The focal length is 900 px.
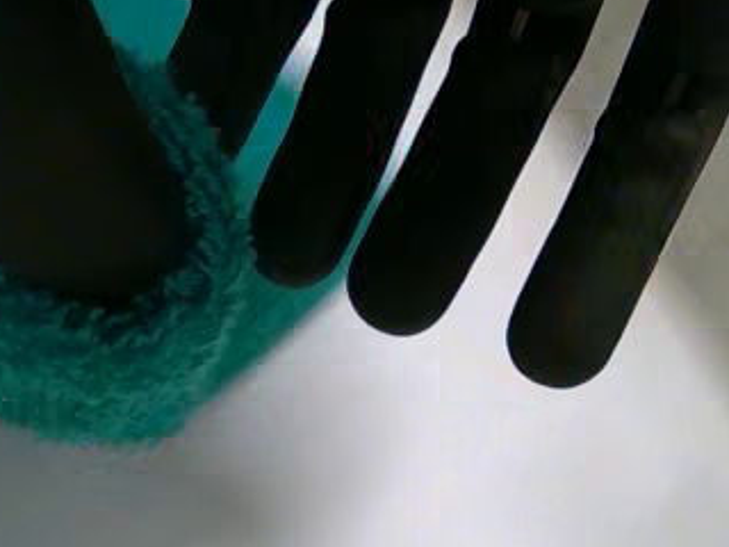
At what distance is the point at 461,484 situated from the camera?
0.261 metres

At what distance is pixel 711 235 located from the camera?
0.626m

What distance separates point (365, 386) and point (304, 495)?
53 millimetres

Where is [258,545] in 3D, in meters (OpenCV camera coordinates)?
(-0.023, 0.059, 0.188)

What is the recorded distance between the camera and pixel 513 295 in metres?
0.377

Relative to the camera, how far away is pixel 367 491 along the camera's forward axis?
8.93 inches

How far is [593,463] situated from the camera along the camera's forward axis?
1.105ft

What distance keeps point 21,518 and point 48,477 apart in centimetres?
1.1

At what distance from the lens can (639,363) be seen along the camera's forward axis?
1.485ft

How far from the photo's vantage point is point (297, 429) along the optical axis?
22.1 centimetres

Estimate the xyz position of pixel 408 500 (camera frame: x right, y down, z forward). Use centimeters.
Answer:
(1.2, 6.1, 23.8)

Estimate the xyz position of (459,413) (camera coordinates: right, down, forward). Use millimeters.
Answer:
(29, 44, 284)

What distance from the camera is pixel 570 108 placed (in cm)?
66.7

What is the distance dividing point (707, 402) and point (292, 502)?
364 mm

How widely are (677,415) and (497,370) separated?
16.5cm

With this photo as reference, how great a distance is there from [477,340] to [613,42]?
0.397m

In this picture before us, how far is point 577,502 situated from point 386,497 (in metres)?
0.105

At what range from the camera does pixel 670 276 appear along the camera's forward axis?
0.627 m
